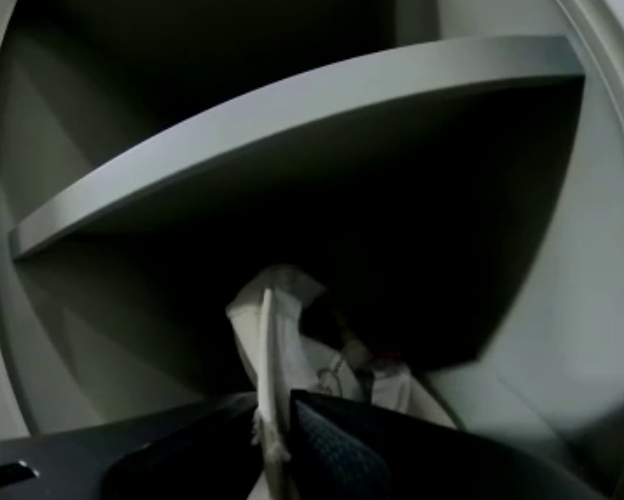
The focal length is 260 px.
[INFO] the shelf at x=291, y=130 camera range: 8.6 cm.
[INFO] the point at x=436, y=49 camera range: 7.8 cm.
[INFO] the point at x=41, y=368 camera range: 11.1 cm.
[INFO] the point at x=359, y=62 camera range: 8.1 cm.
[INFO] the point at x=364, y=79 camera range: 8.1 cm.
